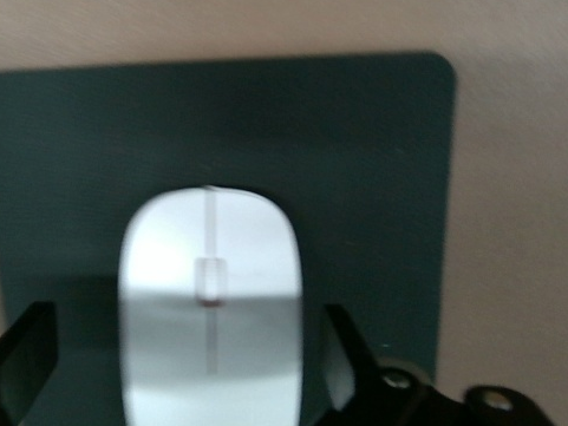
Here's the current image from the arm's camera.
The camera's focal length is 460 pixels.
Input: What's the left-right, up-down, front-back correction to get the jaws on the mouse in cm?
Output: right by 0.9cm, up by 2.1cm and back by 0.9cm
